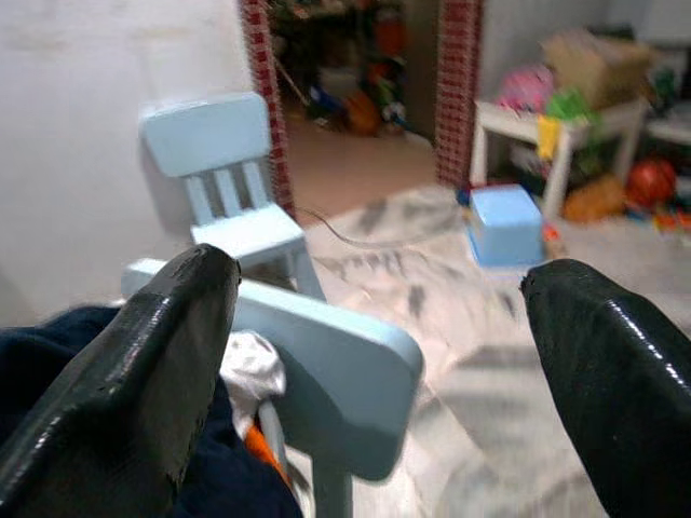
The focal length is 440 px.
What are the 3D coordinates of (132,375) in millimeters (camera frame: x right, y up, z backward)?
(-29, -16, -60)

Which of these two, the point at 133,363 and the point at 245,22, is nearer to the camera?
the point at 133,363

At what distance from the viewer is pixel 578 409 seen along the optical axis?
0.262 ft

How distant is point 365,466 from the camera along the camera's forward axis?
40.3cm

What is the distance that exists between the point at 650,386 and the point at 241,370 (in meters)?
0.34

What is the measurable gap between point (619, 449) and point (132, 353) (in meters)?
0.07

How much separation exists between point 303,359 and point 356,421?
0.235ft

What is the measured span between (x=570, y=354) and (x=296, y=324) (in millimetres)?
309

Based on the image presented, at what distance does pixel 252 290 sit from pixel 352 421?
14.7cm

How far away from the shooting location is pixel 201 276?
0.270 ft

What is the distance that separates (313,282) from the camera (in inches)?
49.27

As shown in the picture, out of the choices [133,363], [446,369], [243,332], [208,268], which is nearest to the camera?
[133,363]

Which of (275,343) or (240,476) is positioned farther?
(275,343)

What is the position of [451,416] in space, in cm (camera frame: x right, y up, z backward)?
(24.3, -36.4, -100.1)

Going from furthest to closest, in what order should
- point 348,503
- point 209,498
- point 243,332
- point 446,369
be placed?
point 446,369
point 348,503
point 243,332
point 209,498

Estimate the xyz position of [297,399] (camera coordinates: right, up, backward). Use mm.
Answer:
(-44, -134, -411)

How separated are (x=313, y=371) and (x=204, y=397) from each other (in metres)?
0.31

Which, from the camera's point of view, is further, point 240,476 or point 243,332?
point 243,332

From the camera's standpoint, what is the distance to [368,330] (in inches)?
13.93

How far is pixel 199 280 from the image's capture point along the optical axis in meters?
0.08

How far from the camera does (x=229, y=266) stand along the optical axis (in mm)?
96

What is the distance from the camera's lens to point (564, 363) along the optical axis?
85mm

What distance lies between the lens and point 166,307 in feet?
0.23
